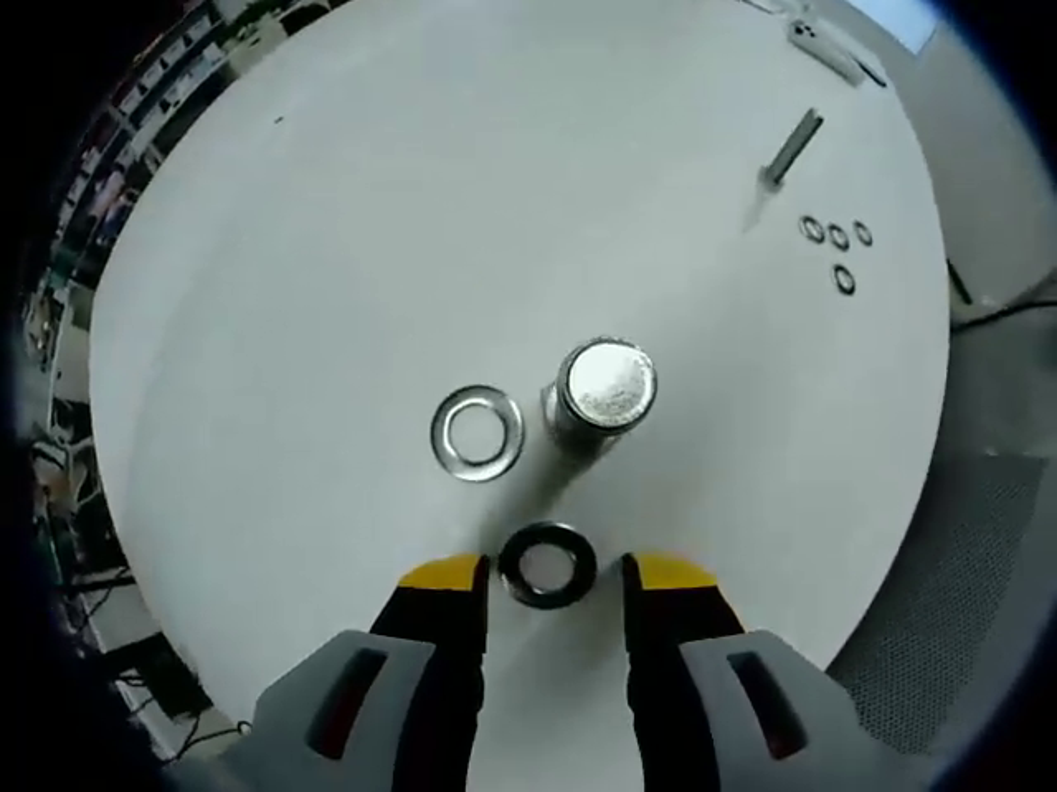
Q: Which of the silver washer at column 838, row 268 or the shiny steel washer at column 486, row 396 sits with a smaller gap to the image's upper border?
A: the silver washer
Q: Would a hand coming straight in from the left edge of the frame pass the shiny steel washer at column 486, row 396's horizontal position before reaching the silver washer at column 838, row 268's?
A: yes
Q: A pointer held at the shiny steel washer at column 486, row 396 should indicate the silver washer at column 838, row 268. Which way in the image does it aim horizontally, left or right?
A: right
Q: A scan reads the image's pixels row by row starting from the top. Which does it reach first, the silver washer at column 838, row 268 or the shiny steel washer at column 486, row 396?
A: the silver washer
